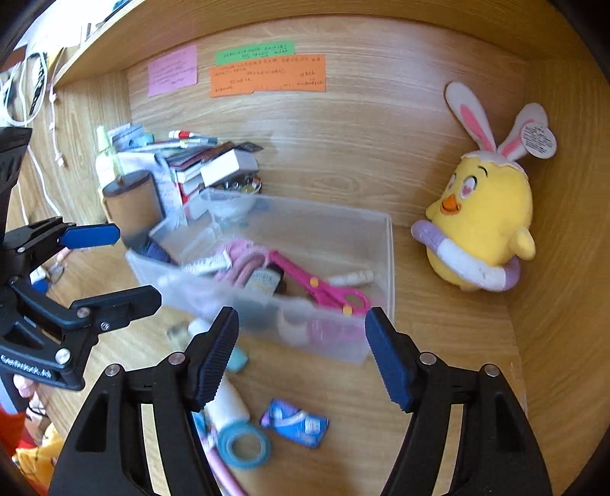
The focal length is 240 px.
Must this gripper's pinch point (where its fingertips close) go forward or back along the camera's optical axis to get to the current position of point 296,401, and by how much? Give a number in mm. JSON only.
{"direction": "forward", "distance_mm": 40}

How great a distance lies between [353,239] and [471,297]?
0.603 feet

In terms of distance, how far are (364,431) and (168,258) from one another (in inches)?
9.96

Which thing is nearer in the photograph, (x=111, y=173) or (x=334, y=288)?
(x=334, y=288)

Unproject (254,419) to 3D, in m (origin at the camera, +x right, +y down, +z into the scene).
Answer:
(-0.038, 0.135, 0.155)

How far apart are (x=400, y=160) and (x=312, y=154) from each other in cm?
14.1

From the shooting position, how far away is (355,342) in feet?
0.57

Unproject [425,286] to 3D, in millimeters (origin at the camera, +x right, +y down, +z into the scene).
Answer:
(161, 43, 273)

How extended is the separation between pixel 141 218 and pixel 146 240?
0.15m

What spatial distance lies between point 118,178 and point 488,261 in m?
0.51

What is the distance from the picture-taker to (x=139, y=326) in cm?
21.7

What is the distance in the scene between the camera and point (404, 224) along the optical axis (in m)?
0.38

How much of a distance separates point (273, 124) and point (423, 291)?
1.102ft

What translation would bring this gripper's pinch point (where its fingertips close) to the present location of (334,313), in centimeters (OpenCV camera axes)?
(2.2, 0.4, 2.7)

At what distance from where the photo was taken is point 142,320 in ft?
0.74

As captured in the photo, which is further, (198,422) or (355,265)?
(355,265)

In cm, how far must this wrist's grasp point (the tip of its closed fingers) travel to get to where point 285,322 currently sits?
5.6

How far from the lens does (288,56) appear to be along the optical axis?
266mm

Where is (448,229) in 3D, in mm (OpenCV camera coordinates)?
(167, -27, 228)

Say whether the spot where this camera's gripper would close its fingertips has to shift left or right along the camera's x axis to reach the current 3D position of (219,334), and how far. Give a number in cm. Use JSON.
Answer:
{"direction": "left", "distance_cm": 3.4}

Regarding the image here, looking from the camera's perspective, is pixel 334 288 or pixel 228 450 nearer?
pixel 228 450

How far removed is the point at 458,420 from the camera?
13.5 centimetres

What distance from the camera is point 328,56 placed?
25.3 centimetres

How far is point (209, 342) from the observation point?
0.08 m

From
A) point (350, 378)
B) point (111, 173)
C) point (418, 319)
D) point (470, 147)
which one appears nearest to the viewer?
point (350, 378)

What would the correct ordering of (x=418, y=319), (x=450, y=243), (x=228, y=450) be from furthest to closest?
(x=418, y=319)
(x=450, y=243)
(x=228, y=450)

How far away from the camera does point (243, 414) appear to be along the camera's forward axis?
0.452 feet
